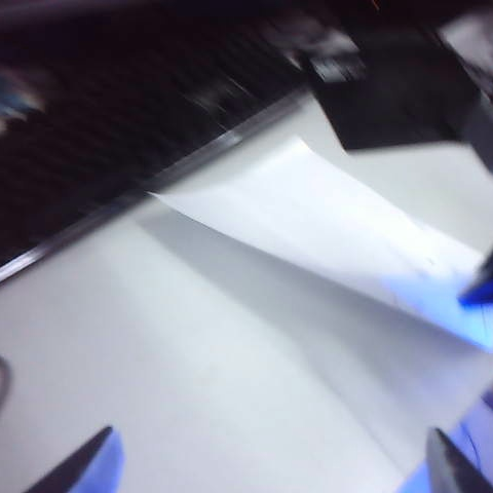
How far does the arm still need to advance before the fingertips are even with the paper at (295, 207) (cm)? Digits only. 37.4
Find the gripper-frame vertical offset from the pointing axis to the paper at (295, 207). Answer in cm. down 11.7
